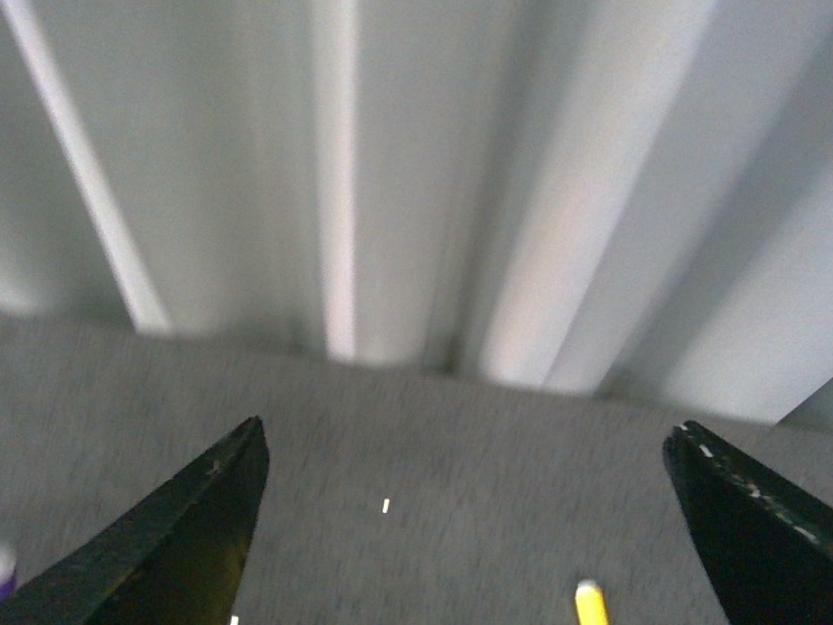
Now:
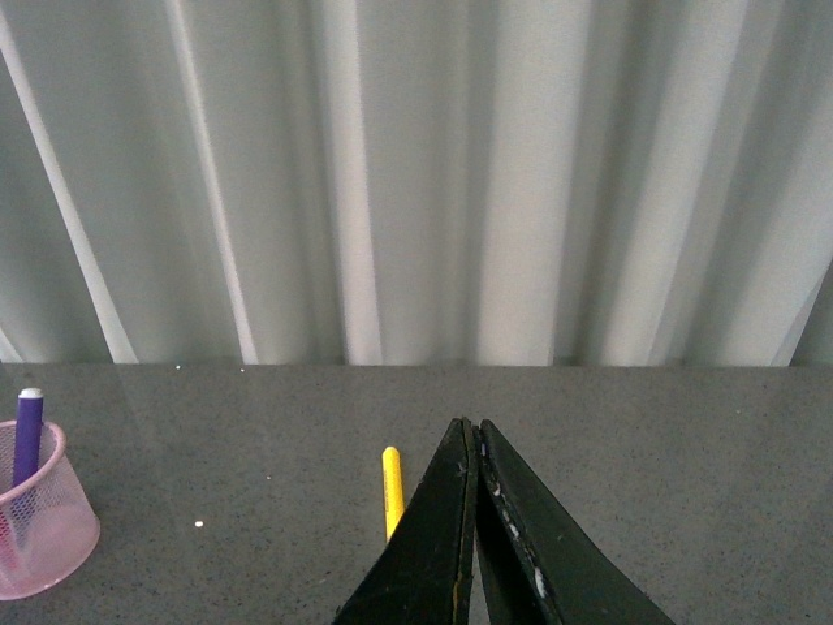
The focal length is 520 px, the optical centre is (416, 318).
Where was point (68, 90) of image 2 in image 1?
out of view
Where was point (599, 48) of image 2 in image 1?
out of view
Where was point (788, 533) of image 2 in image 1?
out of view
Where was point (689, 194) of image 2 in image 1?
out of view
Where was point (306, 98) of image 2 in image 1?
[489, 23]
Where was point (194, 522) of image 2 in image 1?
out of view
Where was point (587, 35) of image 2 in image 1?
out of view
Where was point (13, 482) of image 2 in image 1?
out of view
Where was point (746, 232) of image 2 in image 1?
out of view
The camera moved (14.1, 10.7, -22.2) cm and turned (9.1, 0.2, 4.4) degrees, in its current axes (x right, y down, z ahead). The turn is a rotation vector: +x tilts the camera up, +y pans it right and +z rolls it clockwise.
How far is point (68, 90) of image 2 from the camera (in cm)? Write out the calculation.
Match in image 1: out of view, so can't triangulate
Depth by eye ≈ 48.3 cm
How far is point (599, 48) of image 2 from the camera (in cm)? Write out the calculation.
Match in image 1: out of view, so can't triangulate
Depth by eye ≈ 48.2 cm
